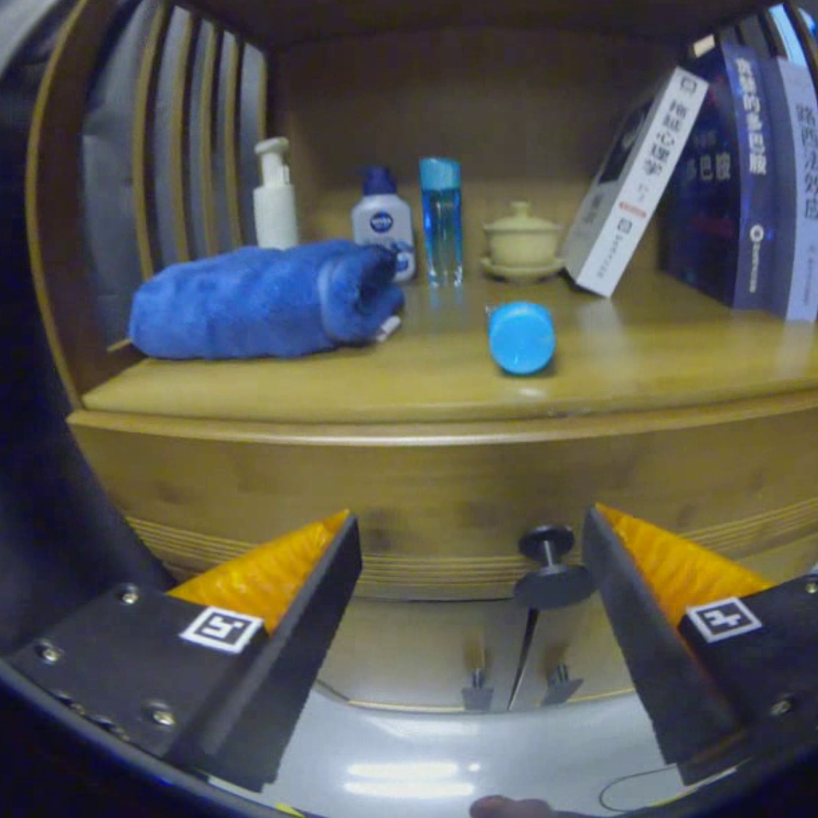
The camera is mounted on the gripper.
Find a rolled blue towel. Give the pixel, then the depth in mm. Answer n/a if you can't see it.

(261,300), 216 mm

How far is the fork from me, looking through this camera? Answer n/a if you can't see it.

n/a

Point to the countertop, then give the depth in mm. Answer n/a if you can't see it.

(676,370), 208 mm

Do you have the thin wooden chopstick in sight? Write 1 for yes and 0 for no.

0

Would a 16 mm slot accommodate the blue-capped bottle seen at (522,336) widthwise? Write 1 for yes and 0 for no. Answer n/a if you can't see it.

0

